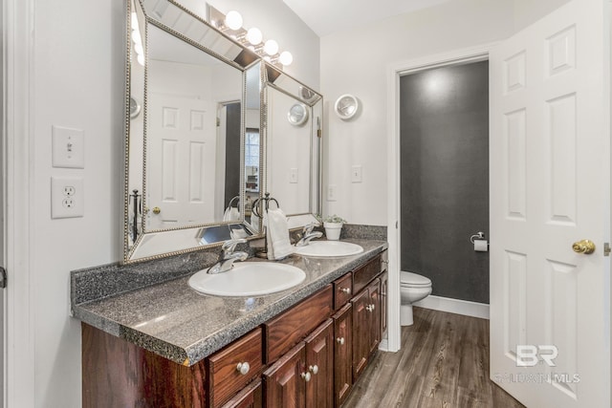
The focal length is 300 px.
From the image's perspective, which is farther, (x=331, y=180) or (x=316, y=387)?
(x=331, y=180)

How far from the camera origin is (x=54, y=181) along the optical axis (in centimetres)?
88

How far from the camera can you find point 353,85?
2.33 m

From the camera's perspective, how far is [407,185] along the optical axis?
3158 millimetres

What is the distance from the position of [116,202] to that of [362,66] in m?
1.95

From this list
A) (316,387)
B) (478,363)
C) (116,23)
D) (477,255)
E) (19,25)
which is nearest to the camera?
(19,25)

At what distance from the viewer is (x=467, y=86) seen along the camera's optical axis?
2.84m

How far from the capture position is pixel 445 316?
2865 millimetres

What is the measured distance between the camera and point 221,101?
146 cm

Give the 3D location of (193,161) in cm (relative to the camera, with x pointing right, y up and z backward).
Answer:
(-49, 19, -132)

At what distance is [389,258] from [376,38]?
1622 millimetres

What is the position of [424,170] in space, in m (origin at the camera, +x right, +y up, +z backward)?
(1.20, 0.34, -3.06)

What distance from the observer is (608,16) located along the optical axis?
126 cm

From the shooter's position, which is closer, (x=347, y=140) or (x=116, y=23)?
(x=116, y=23)

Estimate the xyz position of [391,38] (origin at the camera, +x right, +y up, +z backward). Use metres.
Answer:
(0.62, 1.20, -2.19)

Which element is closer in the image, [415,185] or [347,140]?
[347,140]

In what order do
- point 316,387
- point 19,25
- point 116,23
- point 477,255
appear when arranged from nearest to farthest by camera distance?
point 19,25 → point 116,23 → point 316,387 → point 477,255

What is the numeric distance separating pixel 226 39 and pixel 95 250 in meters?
1.08

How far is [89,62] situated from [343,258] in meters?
1.31

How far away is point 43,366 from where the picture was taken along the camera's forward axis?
87cm

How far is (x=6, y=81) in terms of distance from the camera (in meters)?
0.81

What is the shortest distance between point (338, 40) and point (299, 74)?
498mm

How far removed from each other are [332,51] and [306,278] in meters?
1.95
